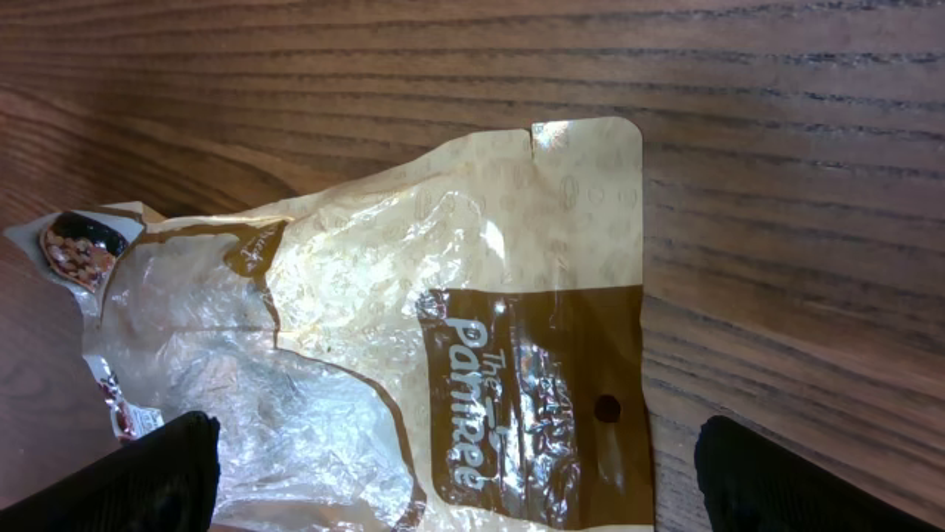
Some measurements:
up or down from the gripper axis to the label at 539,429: down
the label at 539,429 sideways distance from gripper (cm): right by 2
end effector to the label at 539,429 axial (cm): 3
